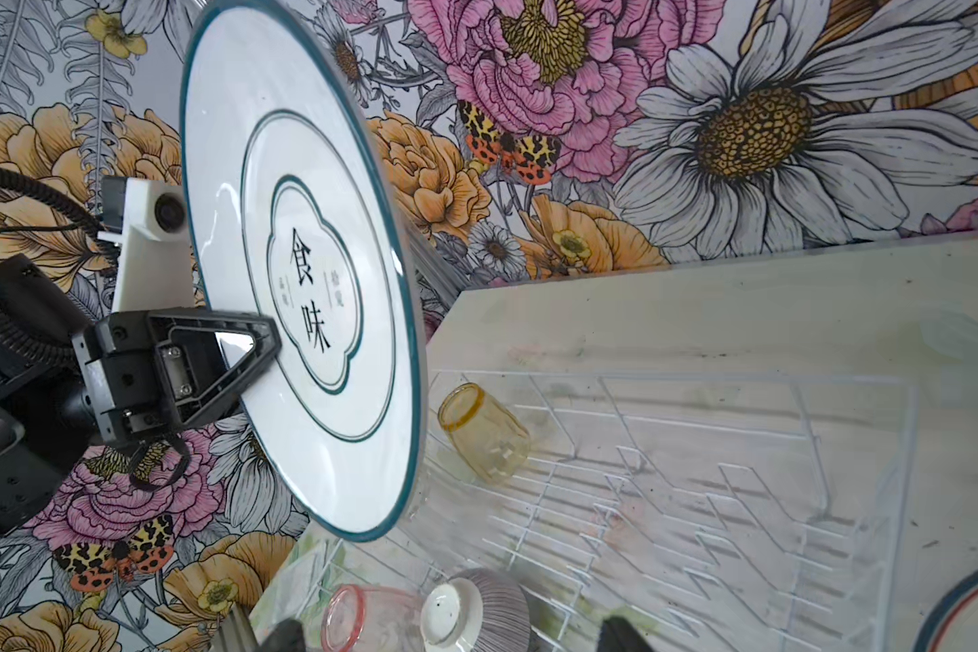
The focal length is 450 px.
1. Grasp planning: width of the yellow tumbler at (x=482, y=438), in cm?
7.3 centimeters.
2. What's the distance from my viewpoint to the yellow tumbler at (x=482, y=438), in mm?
505 millimeters.
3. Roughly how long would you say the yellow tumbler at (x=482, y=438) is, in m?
0.112 meters.
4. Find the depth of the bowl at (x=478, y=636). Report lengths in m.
0.384 meters.
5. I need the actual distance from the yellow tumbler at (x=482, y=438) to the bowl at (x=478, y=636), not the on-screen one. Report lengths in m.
0.186 meters.
